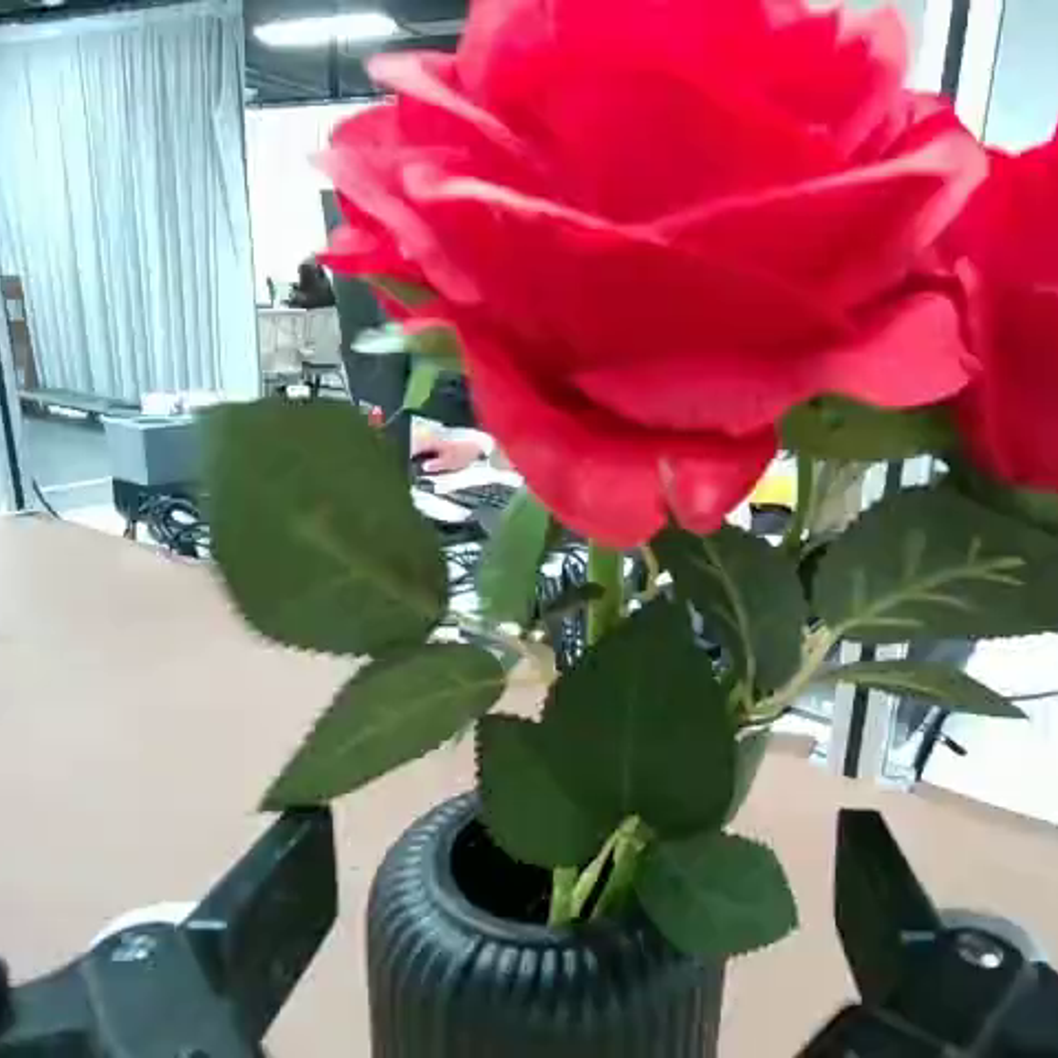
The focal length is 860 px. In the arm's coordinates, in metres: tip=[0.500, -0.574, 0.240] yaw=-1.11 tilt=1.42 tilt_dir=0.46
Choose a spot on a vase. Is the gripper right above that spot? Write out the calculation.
Vase: pixel (525, 979)
Spot straight below the gripper: (580, 1027)
Error right in the image ~ -0.013 m
Error up in the image ~ 0.008 m
Image right, in the arm's axes = (cos(yaw), sin(yaw)) = (cos(-1.11), sin(-1.11)) = (0.445, -0.896)
Image up, in the arm's axes = (-sin(yaw), cos(yaw)) = (0.896, 0.445)
Move = error right * image right + error up * image up = -0.013 * (0.445, -0.896) + 0.008 * (0.896, 0.445) = (0.001, 0.015) m
Target = tip + move = (0.500, -0.574) + (0.001, 0.015) = (0.501, -0.559) m
Distance to move = sqrt(0.001**2 + 0.015**2) = 0.015 m
Lined up (within 0.02 m)? 0.015 < 0.02, so yes
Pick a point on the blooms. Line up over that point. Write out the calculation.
Blooms: pixel (677, 289)
Spot straight below the gripper: (580, 1027)
Error right in the image ~ 0.008 m
Error up in the image ~ -0.022 m, after correcting for the viewing angle (in raw pixels, the point is above the landing spot)
Image right, in the arm's axes = (cos(yaw), sin(yaw)) = (cos(-1.11), sin(-1.11)) = (0.445, -0.896)
Image up, in the arm's axes = (-sin(yaw), cos(yaw)) = (0.896, 0.445)
Move = error right * image right + error up * image up = 0.008 * (0.445, -0.896) + (-0.022) * (0.896, 0.445) = (-0.016, -0.017) m
Target = tip + move = (0.500, -0.574) + (-0.016, -0.017) = (0.484, -0.591) m
Distance to move = sqrt((-0.016)**2 + (-0.017)**2) = 0.023 m
Lined up already (within 0.02 m)? 0.023 >= 0.02, so no
